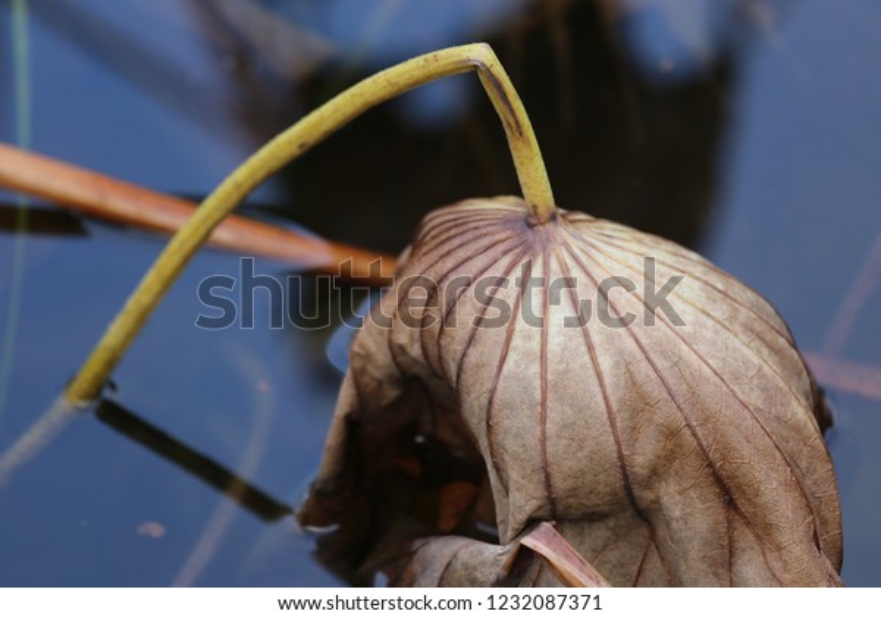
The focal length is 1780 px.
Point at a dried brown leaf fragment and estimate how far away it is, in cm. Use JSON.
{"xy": [586, 404], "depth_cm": 59.5}
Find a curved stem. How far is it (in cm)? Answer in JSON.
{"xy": [289, 153], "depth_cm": 63.3}
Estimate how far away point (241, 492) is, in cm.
72.2
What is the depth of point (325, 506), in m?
0.694
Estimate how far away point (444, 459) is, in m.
0.707
